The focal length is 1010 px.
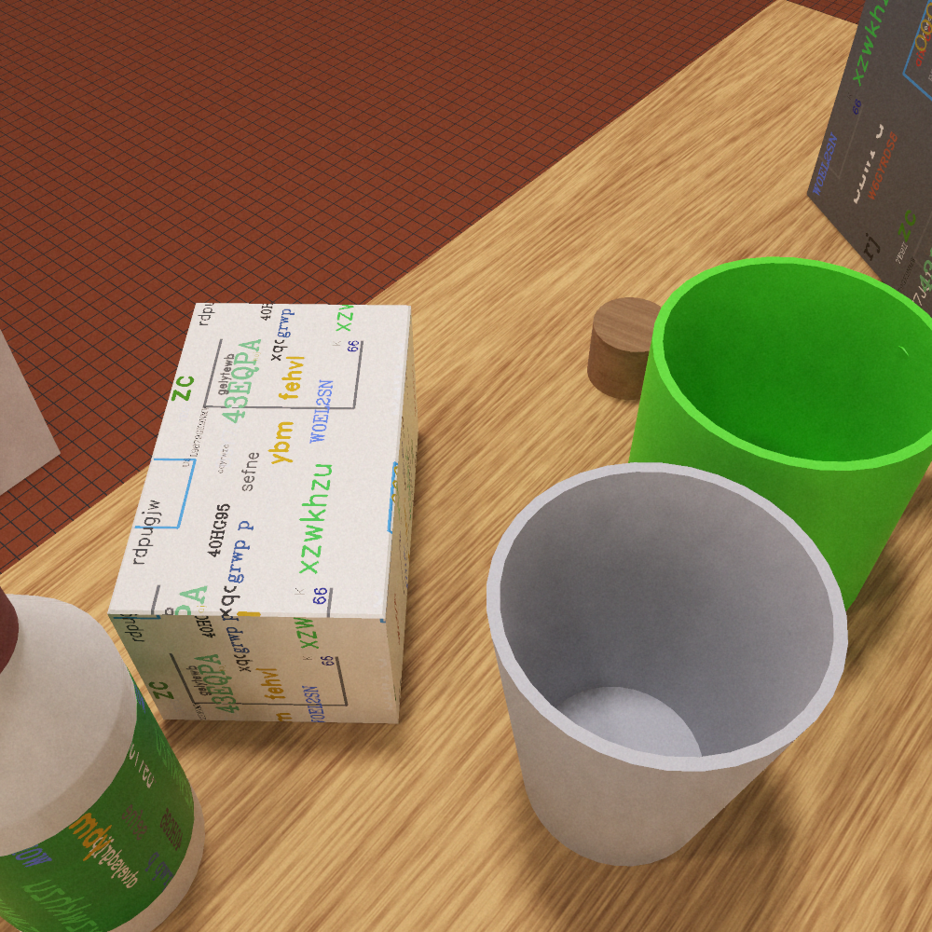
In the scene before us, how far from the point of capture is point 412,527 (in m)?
0.356

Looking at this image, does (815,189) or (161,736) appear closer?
(161,736)

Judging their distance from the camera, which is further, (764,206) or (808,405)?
(764,206)

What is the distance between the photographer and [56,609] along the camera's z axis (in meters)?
0.221

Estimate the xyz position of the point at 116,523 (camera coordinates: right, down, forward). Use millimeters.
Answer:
(-124, 20, 357)

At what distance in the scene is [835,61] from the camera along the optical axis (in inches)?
21.95

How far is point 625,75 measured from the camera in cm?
207.2

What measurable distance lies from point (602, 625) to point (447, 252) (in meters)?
0.221

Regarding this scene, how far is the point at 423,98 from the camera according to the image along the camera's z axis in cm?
201.7

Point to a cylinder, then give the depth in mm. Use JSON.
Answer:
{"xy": [622, 346], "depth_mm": 377}

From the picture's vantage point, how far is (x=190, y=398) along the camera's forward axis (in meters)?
0.309

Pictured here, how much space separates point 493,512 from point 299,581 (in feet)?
0.357

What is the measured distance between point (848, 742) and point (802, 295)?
0.138 metres

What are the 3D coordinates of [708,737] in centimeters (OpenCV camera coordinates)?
(7.0, 7.9, 29.2)

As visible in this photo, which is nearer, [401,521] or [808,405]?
[401,521]

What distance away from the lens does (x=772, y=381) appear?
348mm

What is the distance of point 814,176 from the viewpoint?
0.469 meters

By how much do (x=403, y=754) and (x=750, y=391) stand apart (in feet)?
0.562

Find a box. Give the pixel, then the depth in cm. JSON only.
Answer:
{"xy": [278, 518], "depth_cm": 27.9}
